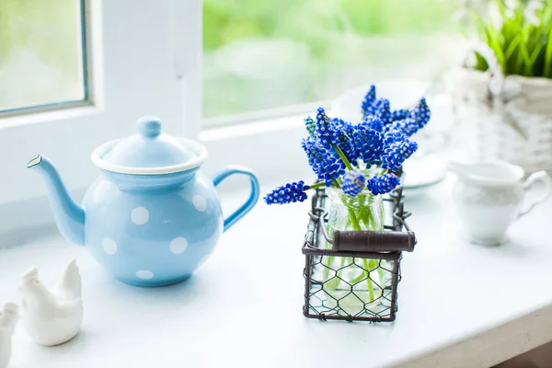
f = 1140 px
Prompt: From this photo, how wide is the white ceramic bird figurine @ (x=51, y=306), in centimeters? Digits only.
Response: 5.7

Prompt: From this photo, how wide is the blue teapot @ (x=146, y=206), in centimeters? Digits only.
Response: 19.5

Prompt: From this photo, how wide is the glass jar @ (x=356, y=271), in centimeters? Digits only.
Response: 7.0

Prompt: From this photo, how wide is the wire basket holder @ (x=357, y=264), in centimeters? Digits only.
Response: 10.6

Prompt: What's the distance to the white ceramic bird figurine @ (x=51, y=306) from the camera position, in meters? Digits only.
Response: 1.053

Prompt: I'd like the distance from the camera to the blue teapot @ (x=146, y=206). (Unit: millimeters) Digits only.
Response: 1119

